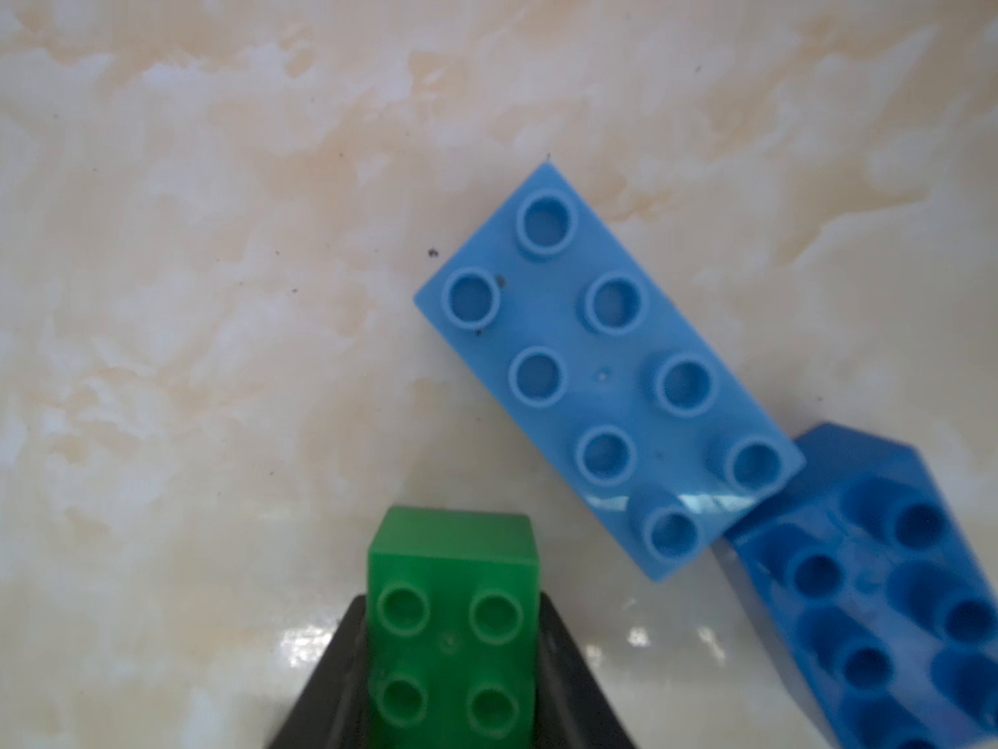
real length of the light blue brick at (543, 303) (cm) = 6.2
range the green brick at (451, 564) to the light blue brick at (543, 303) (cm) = 4.6
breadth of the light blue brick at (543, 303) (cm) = 3.1
